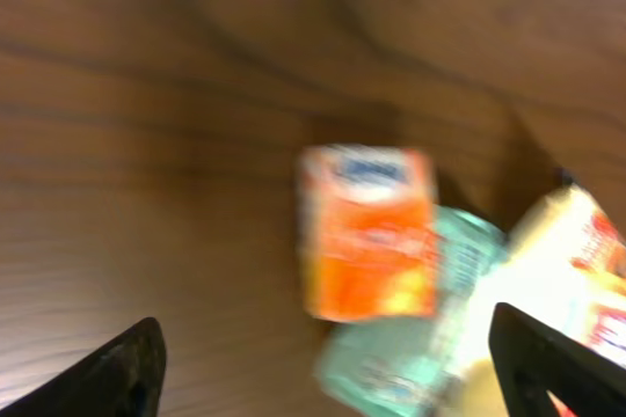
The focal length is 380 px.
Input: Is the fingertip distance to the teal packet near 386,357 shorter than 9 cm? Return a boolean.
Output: false
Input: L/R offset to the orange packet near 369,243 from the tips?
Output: right: 2.3 cm
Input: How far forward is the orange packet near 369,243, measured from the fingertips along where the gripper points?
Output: 7.6 cm
